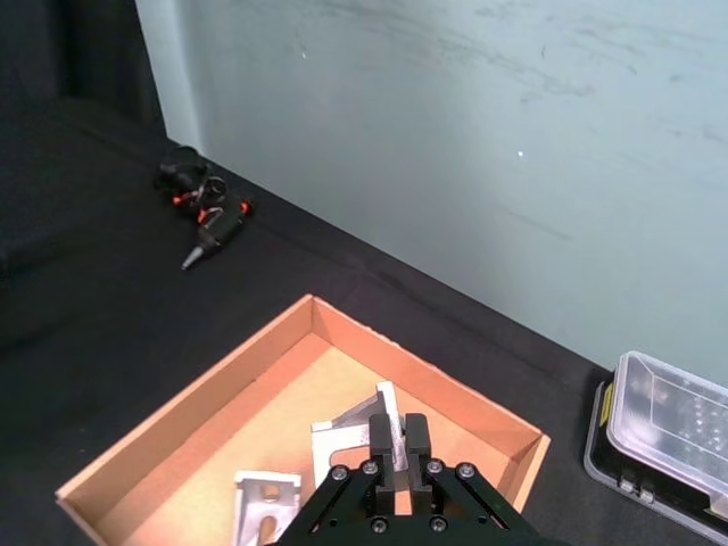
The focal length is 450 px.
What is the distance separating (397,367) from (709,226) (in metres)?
0.440

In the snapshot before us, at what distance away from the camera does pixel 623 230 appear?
58.1 centimetres

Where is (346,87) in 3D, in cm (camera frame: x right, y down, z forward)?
(-2.7, -30.8, 73.6)

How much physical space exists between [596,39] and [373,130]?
34.8cm

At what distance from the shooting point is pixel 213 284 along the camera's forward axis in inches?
16.20

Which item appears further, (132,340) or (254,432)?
(132,340)

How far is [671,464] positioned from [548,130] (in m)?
0.434

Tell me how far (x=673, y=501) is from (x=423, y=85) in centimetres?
56.9

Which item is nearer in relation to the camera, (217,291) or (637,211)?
(217,291)

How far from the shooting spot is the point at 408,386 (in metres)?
0.341

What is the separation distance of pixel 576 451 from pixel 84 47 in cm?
91.7

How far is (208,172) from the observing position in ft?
1.515

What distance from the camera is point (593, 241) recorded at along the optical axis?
613 mm

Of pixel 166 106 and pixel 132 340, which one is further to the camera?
pixel 166 106

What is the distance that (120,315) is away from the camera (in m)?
0.372

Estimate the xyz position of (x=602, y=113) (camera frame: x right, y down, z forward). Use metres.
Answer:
(0.286, -0.192, 0.531)

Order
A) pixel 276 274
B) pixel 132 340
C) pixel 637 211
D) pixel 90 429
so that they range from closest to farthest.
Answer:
pixel 90 429 < pixel 132 340 < pixel 276 274 < pixel 637 211

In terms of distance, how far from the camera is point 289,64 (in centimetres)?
78.6

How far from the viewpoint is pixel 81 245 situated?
0.431 m

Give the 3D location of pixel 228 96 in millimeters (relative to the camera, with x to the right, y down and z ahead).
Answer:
(-281, -370, 928)

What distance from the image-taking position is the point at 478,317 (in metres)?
0.417

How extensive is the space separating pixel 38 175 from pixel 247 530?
477 millimetres

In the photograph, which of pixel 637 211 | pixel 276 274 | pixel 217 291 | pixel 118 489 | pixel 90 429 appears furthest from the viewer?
pixel 637 211
